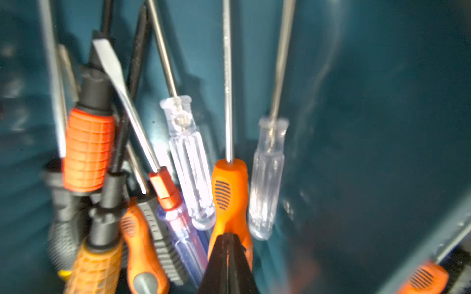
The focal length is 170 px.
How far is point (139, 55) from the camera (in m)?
0.074
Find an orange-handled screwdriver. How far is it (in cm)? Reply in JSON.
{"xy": [229, 172], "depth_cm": 8.2}
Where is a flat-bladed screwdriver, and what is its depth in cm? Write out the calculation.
Location: (268, 156)
Edge pixels: (262, 118), (288, 121)
Size in the image = √((288 - 262)² + (121 - 118)²) = 26 px
True size ≈ 1.3 cm
Depth = focal length × true size / size in the image = 170 × 1.3 / 26 = 8.5 cm
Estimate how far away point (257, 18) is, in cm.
7.2
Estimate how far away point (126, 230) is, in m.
0.097
